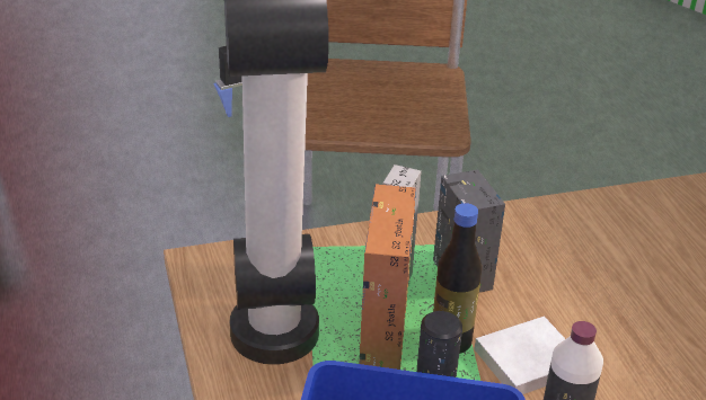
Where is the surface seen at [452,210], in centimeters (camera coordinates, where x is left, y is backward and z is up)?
(-14.7, -152.0, -1.5)

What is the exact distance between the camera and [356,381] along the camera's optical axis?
1.340 metres

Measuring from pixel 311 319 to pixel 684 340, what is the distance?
1.773 ft

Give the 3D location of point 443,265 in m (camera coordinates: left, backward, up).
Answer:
(-0.122, -1.390, -0.088)

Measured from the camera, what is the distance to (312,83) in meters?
2.611

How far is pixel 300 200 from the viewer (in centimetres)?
129.0

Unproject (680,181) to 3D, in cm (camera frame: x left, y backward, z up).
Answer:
(-58.1, -184.0, 3.2)

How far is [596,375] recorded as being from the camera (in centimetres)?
129.0

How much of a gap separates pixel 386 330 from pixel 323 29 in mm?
469

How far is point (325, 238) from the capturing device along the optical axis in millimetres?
1672

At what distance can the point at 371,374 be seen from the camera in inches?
52.32

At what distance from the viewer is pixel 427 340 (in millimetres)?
1308

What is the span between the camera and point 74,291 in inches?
103.46

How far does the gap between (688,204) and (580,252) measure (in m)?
0.256

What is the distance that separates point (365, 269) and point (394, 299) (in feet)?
0.194

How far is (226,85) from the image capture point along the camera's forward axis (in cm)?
168.6
